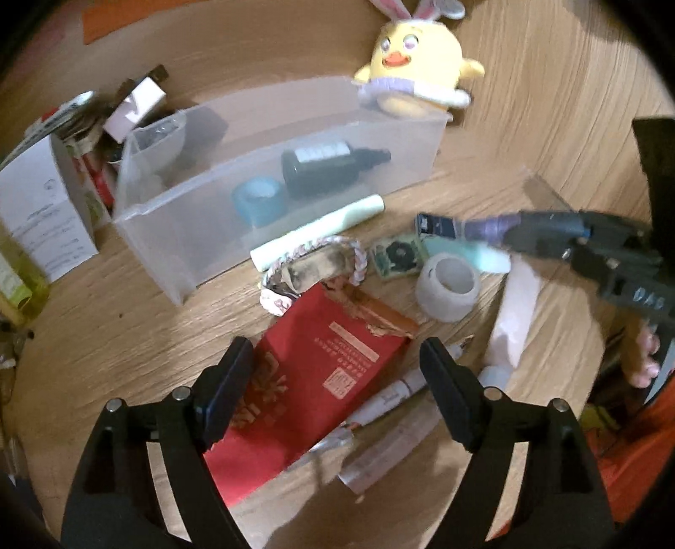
Please tell me the depth of the point at 486,109 as seen from the camera. Measure in inches.
=> 12 in.
Estimate the camera's range to the point at 260,124. Measure in inches.
=> 10 in.
Let me know the depth of the point at 193,164. Measure in inches.
=> 9 in.
How far back from the lens is the point at 543,357 in inches?
=> 5 in.
Checking: how far is the point at 473,74 from my camera right now in inches?
=> 9 in.
Tell me if the point at 495,468 is nearer to the camera than 0.6 in.
=> No.
